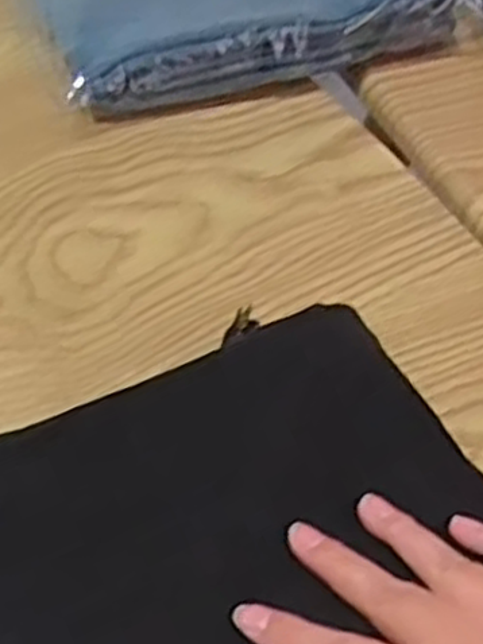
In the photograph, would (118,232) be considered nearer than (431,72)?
Yes

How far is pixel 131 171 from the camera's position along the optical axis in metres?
0.50

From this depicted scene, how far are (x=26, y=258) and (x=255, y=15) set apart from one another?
19.7cm

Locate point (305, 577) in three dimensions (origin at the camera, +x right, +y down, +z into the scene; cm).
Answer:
(2.4, 9.7, 33.8)

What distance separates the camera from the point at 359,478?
14.47 inches

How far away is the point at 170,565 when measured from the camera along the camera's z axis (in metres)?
0.33

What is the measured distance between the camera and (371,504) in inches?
14.04

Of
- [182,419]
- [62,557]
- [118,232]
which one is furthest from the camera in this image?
[118,232]

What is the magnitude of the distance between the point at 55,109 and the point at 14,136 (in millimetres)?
33

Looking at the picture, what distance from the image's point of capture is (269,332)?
0.39 meters

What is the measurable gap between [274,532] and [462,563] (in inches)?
2.76

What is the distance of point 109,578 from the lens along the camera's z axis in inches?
12.33

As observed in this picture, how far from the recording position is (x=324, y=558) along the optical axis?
1.102ft

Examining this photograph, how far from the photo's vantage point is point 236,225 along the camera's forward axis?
48.7 cm

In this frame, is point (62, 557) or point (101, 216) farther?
point (101, 216)

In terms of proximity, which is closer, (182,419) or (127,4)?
(182,419)

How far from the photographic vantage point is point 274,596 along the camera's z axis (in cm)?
33.0

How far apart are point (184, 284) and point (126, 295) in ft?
0.10

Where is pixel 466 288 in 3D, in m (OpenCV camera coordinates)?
(0.115, -0.016, 0.474)

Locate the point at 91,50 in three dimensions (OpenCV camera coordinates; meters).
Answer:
(-0.084, -0.150, 0.509)

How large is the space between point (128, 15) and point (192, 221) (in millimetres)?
129

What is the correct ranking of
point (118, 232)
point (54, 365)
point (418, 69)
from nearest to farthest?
point (54, 365)
point (118, 232)
point (418, 69)

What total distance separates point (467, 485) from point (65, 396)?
0.582 feet
